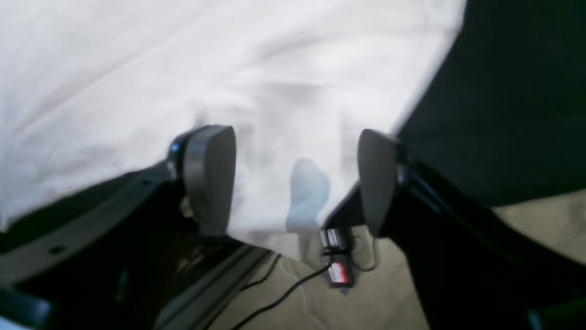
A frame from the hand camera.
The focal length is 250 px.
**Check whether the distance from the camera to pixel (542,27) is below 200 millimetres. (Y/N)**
Y.

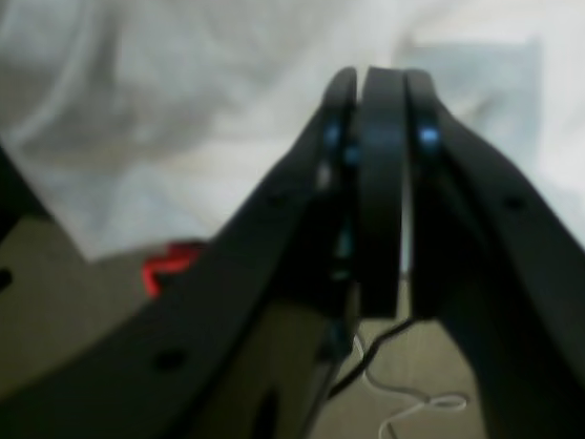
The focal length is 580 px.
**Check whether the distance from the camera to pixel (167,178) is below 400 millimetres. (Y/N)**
Y.

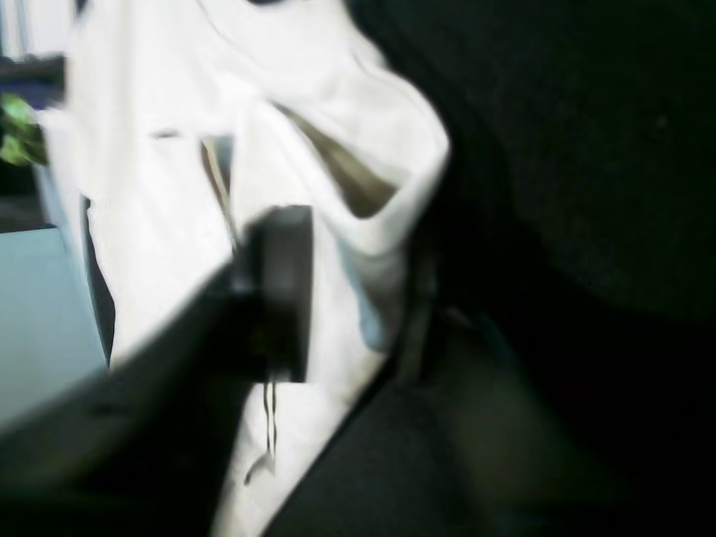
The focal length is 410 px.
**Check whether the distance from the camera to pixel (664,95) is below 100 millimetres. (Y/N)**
Y.

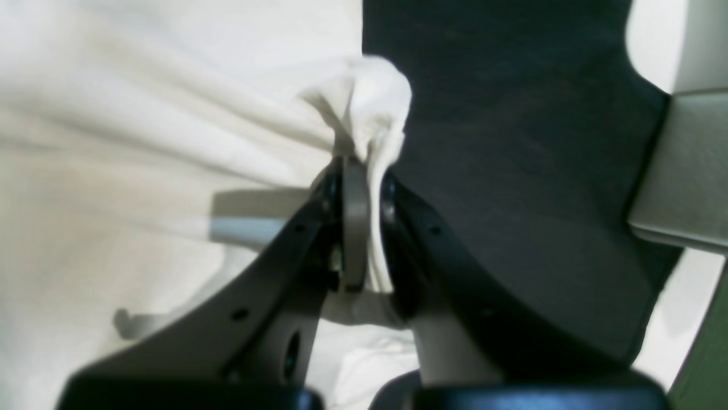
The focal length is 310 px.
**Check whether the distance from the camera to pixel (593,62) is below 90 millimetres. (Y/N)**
N.

